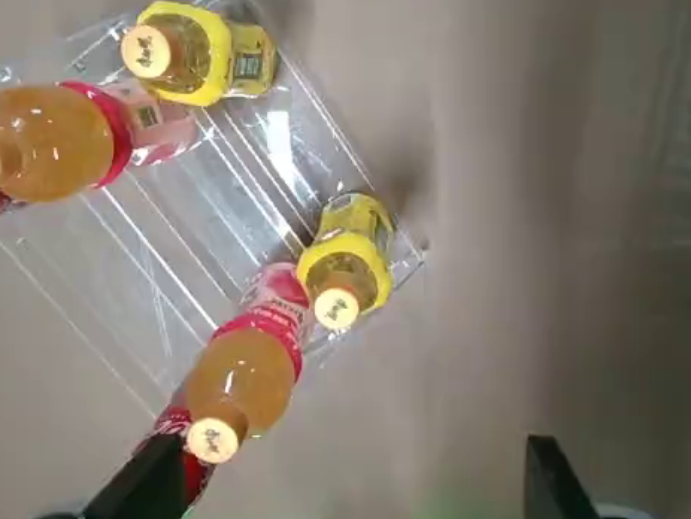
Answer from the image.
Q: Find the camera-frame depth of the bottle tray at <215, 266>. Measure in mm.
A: 604 millimetres
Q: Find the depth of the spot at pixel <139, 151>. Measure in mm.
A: 391 millimetres
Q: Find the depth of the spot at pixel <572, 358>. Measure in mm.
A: 602 millimetres
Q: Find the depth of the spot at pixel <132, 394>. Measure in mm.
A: 665 millimetres
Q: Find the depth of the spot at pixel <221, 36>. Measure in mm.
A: 373 millimetres
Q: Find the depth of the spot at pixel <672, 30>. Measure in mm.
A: 493 millimetres
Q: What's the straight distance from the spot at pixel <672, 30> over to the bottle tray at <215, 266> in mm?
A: 487 millimetres
